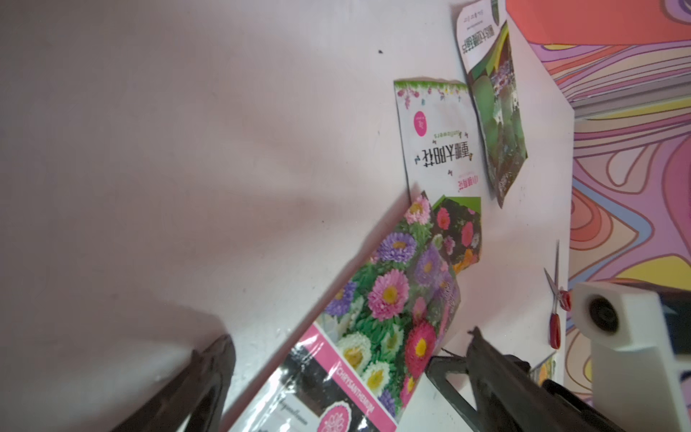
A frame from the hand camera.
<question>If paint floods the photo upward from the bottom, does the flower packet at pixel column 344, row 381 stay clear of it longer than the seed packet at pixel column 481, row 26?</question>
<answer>no</answer>
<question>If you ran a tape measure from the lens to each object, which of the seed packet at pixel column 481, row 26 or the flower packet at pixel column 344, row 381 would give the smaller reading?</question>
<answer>the flower packet</answer>
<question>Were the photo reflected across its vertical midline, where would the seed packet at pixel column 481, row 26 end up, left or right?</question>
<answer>left</answer>
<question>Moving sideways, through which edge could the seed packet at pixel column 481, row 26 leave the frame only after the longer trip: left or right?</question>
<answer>left</answer>
